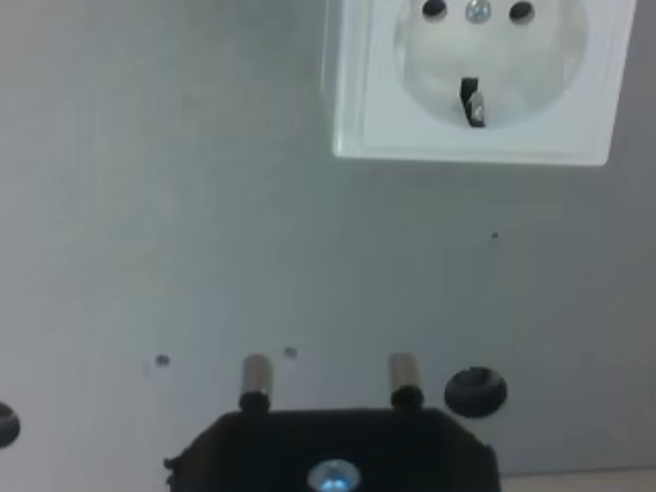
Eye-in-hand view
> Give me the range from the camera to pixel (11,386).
Seen from the camera, pixel (11,386) lies at a depth of 354 millimetres.
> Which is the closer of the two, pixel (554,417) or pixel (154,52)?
Between pixel (554,417) and pixel (154,52), the lens is nearest to pixel (154,52).
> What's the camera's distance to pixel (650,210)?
Judging by eye, pixel (650,210) is 331 millimetres from the camera.
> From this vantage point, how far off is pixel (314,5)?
Pixel (314,5) appears at a camera distance of 301 millimetres.
